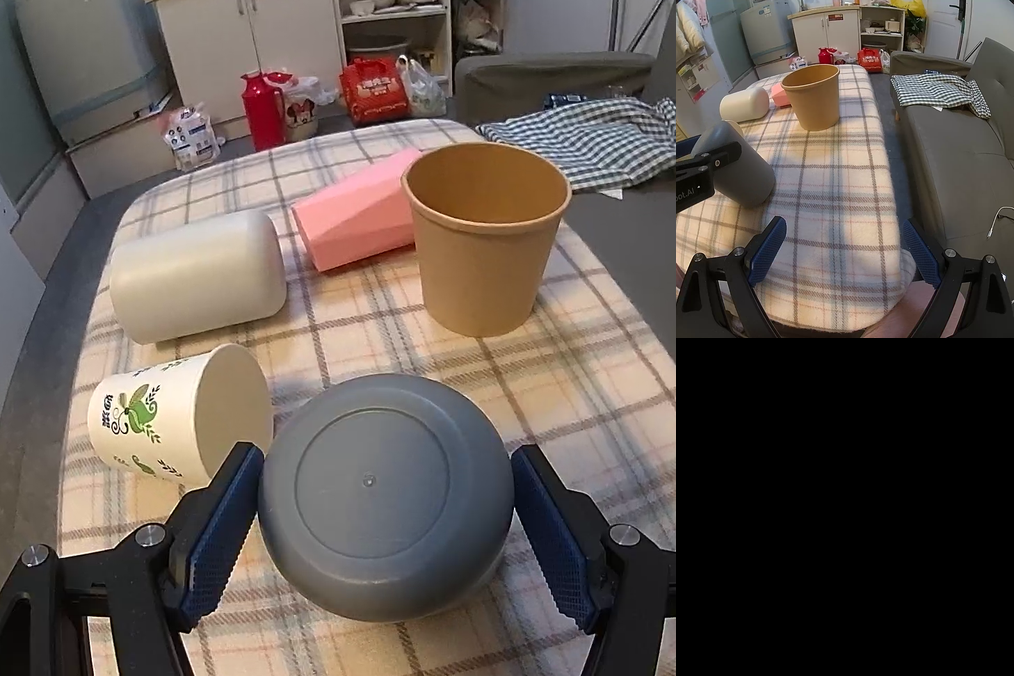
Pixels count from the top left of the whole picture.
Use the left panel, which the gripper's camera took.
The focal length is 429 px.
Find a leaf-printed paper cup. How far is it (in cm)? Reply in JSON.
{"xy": [180, 412], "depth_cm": 15.7}
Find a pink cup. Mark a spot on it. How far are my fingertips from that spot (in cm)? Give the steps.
Where the fingertips would meet: pixel (385, 450), depth ≈ 13.1 cm
Pink cup: pixel (360, 218), depth ≈ 26.5 cm
Forward = object depth − fingertip depth = 26.5 − 13.1 = 13.4 cm
Right of the fingertips ≈ -1.6 cm
Down from the fingertips ≈ -11.2 cm
Distance = √(forward² + right² + down²) = √(13.4² + (-1.6)² + (-11.2)²) = 17.5 cm
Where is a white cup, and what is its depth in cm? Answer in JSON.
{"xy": [196, 284], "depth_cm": 22.7}
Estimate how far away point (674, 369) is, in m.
0.225
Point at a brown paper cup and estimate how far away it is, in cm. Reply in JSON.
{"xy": [486, 239], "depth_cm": 18.9}
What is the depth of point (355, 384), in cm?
11.5
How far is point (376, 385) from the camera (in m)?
0.115
